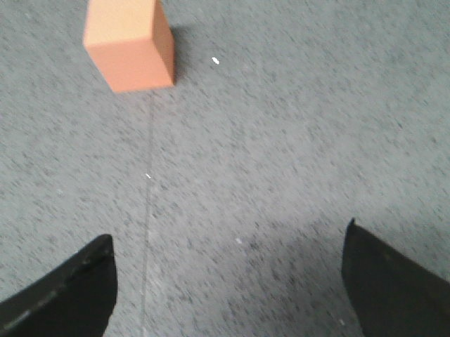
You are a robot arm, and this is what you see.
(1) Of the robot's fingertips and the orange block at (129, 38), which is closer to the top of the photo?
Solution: the orange block at (129, 38)
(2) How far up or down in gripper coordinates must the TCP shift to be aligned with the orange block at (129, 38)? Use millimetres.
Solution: up 64 millimetres
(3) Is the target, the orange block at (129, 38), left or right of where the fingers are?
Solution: left
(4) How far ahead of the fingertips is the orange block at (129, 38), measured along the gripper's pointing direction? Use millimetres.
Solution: 203 millimetres
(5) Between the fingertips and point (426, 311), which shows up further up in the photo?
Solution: the fingertips
